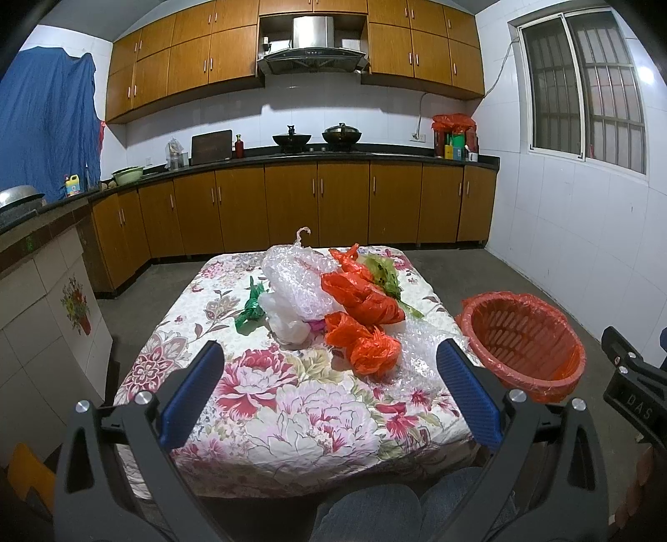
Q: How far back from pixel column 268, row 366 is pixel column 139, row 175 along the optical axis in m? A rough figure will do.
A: About 1.5 m.
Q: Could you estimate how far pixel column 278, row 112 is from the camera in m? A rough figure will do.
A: About 1.9 m.
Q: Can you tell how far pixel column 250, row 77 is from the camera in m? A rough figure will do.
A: About 1.5 m.
